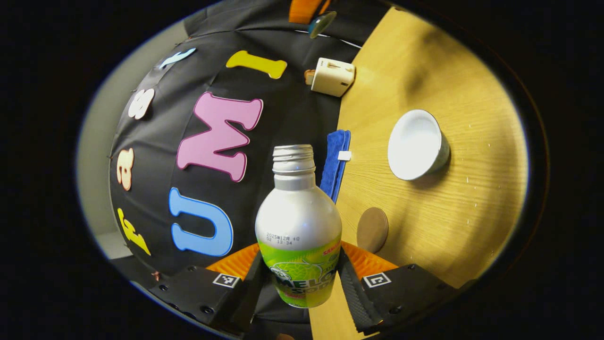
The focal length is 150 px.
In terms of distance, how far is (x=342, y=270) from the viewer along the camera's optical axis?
9.2 cm

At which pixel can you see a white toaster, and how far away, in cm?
(332, 76), 39.4 cm

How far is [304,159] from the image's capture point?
95 millimetres

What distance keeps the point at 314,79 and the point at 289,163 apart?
494mm

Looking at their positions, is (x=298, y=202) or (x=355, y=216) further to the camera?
(x=355, y=216)

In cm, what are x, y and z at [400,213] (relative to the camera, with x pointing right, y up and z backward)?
(13.7, -6.3, -17.0)

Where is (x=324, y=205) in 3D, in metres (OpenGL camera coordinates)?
(0.015, -0.024, -0.096)

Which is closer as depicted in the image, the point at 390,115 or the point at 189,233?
the point at 390,115

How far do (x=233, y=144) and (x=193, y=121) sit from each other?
0.707ft

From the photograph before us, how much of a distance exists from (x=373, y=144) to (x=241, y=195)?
0.44m

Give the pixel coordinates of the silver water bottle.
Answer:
(298, 222)

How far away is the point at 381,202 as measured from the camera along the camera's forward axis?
8.74 inches

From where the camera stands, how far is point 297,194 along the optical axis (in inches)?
3.70

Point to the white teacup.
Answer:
(415,144)

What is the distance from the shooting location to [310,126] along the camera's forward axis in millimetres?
520

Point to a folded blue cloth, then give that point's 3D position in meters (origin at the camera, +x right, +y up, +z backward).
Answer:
[334,163], at (0.108, 0.036, -0.484)

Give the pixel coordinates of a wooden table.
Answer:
[462,212]

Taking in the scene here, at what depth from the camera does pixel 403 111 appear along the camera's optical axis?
7.65 inches

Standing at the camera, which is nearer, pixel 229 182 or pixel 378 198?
pixel 378 198

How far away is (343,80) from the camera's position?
40.7 centimetres

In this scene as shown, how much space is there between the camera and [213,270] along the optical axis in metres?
0.07

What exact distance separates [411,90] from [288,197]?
0.27m

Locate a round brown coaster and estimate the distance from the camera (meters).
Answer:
[372, 230], 0.218 meters
